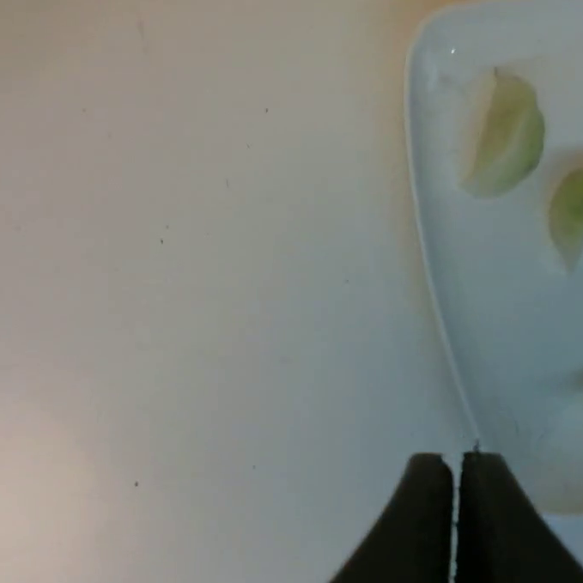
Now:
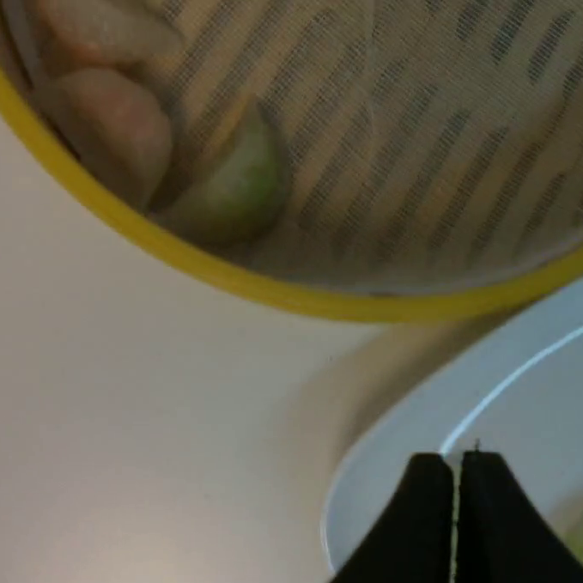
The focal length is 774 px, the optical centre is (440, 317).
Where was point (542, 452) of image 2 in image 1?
[575, 103]
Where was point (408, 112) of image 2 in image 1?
out of view
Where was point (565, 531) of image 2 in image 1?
[576, 167]
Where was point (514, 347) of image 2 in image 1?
[579, 16]
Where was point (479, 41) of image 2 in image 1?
out of view
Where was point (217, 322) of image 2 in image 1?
out of view
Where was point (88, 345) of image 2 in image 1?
out of view
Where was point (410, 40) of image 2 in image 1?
out of view
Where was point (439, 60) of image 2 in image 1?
out of view
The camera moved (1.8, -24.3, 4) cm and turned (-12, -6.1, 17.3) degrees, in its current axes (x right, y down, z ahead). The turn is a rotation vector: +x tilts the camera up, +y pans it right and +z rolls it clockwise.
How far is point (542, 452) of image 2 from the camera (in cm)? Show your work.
Match in image 1: (575, 103)
Lens distortion: small
Without the rotation = (575, 103) rotated by (12, 6.1, -17.3) degrees = (573, -138)
Shift in y = -138 - 452 = -590 px
Pixels from centre = -138 - 317 = -455 px
Depth = (focal length · move down - pixels from centre · move ahead) / shift = (774 · (-24.3) - (-455) · 4) / (-590) = (-18808.2 - (-1820)) / (-590) = -16988.2 / (-590) = 28.8 cm
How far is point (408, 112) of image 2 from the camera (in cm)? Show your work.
Match in image 1: out of view, so can't triangulate
Depth ≈ 25.0 cm
